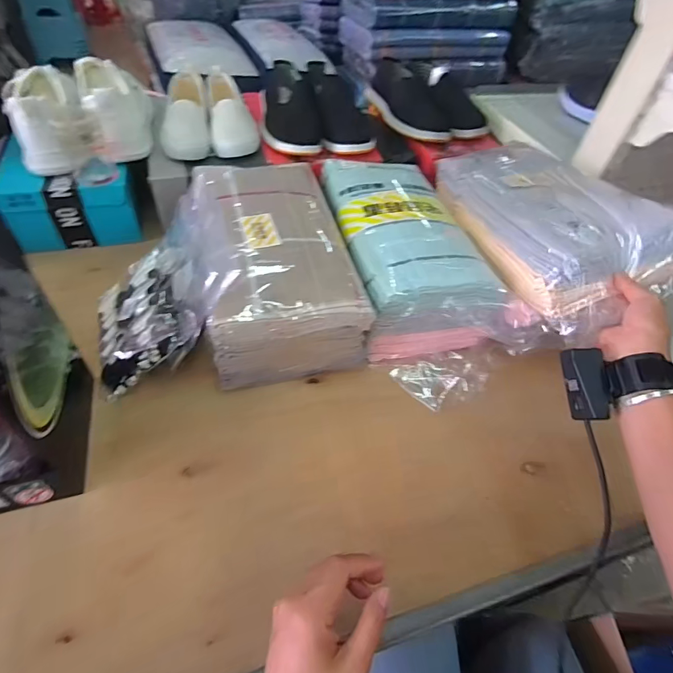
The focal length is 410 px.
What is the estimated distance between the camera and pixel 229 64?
2.249 metres

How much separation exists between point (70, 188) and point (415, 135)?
606 mm

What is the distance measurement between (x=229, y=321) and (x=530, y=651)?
0.609 meters

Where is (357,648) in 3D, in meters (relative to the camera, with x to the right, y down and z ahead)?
(0.015, 0.213, 0.279)

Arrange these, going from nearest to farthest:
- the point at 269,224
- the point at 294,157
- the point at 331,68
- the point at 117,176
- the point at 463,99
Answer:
the point at 269,224
the point at 117,176
the point at 294,157
the point at 463,99
the point at 331,68

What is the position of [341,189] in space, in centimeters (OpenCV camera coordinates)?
(0.7, -22.4, 62.3)

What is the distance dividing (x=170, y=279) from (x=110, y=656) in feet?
1.267

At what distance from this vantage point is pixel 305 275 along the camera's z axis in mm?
464

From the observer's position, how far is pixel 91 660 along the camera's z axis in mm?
329

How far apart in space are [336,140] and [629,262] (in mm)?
500

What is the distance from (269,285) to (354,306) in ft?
0.321

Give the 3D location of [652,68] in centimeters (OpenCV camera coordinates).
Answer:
(41.6, -35.3, 53.8)

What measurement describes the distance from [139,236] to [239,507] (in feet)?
1.626

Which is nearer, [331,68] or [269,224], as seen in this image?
[269,224]

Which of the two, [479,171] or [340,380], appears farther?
[479,171]

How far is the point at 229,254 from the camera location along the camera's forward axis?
1.544ft

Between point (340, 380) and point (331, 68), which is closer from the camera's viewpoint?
point (340, 380)

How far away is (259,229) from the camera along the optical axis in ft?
1.676

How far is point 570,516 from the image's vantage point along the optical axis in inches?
16.80

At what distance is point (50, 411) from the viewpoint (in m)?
0.378

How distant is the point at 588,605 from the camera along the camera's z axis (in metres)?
0.747

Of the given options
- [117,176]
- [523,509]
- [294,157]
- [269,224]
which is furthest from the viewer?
[294,157]

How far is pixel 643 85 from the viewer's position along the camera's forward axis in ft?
1.812
